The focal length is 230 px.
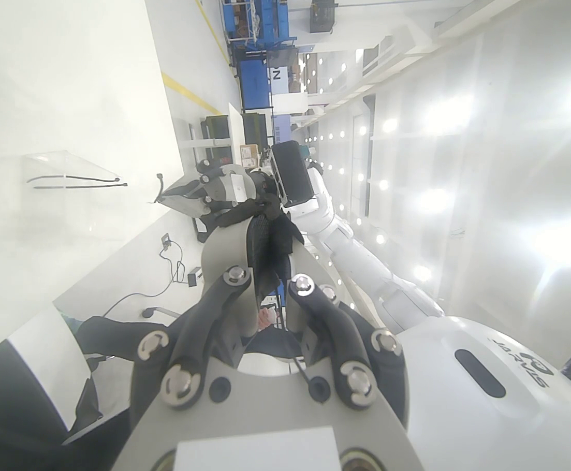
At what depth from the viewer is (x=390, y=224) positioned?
548.2cm

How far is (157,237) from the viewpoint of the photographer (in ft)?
5.543

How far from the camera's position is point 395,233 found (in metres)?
5.406

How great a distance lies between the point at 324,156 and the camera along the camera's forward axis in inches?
249.43

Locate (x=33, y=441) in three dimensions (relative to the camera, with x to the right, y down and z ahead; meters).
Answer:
(-0.519, 0.421, 0.471)

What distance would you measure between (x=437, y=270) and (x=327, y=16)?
546.9 cm

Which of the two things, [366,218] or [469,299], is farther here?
[366,218]

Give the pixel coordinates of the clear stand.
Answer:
[55,161]

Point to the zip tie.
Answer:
(161,191)

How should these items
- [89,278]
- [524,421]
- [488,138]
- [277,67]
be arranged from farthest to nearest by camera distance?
[277,67] → [488,138] → [89,278] → [524,421]

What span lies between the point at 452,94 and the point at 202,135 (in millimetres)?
4285

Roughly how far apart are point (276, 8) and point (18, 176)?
19.864 ft

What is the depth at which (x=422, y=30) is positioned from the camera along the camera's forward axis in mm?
4216

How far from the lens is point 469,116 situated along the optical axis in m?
3.878

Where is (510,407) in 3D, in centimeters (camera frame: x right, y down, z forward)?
(27.3, 20.8, 30.5)

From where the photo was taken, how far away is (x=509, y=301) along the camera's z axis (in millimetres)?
3812

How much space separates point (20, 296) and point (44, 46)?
28.6 cm

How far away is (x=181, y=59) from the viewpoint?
240.0cm

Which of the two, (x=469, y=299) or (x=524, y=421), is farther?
(x=469, y=299)
